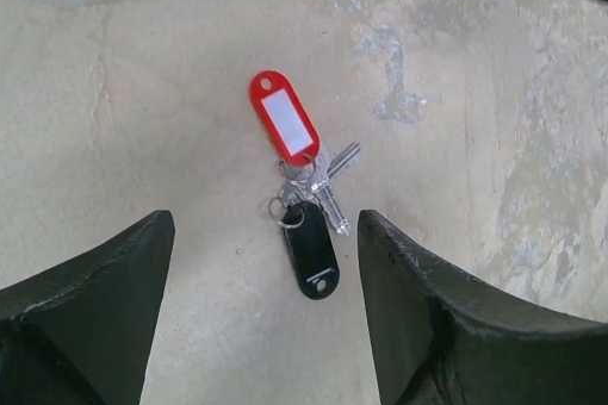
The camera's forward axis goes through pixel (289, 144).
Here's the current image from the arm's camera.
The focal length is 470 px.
What are the camera-frame x, y, z coordinates of the red key tag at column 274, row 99, in millimeters? The axes are x right, y down, z forward. (-7, -21, 221)
